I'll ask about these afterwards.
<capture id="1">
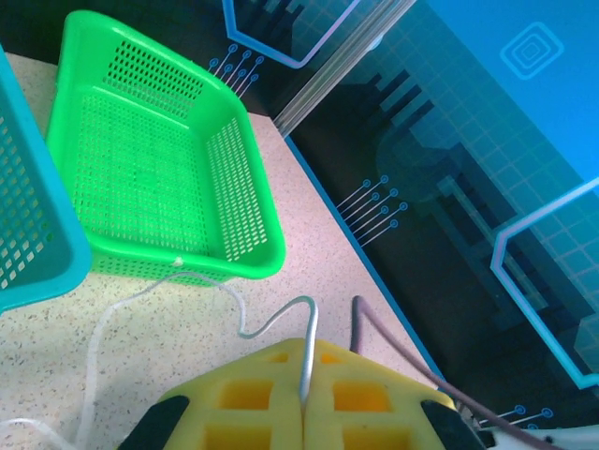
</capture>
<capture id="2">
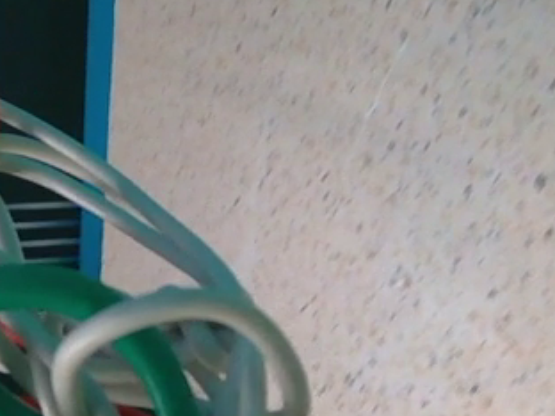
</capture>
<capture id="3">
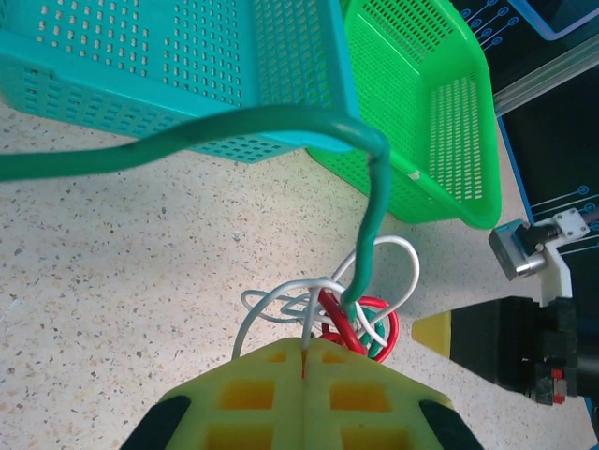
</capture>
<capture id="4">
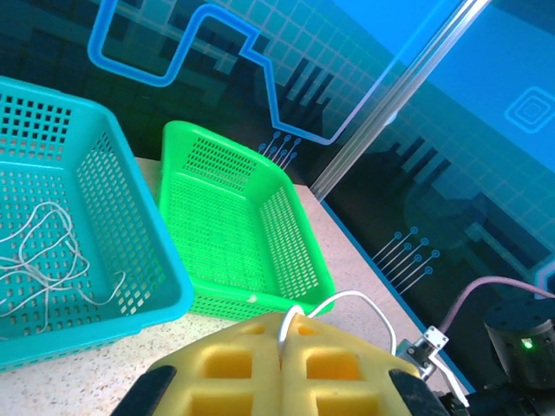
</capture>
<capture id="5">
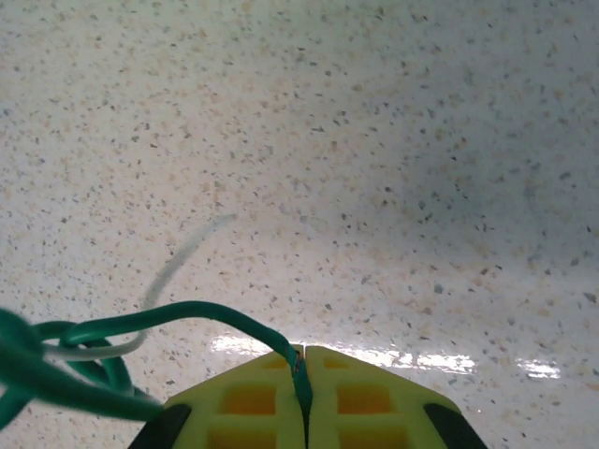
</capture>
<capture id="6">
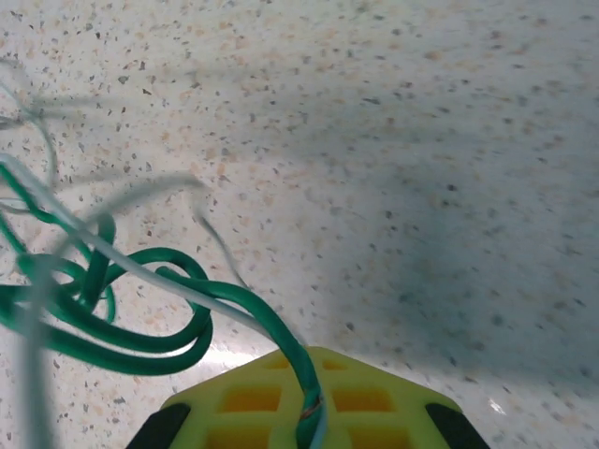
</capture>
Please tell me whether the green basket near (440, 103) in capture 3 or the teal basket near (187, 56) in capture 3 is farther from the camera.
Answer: green basket
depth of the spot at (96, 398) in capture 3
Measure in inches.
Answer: 8.6
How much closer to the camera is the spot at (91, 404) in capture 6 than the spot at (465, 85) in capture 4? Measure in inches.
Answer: 23.9
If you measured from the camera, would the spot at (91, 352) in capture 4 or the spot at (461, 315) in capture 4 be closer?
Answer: spot at (91, 352) in capture 4
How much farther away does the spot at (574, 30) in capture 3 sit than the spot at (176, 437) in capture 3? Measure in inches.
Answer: 24.4
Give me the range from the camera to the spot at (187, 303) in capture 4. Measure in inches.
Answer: 12.3
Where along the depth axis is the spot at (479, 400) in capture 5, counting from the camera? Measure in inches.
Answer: 5.6
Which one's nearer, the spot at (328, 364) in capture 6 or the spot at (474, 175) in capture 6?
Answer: spot at (328, 364) in capture 6
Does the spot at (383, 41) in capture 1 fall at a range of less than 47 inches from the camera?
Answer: yes
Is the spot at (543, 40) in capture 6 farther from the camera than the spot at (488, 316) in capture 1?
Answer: no
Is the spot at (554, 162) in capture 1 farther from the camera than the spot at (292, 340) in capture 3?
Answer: yes
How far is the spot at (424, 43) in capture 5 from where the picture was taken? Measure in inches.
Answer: 5.3
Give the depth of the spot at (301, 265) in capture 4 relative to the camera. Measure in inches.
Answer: 21.3
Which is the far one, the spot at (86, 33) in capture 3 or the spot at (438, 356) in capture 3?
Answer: spot at (438, 356) in capture 3
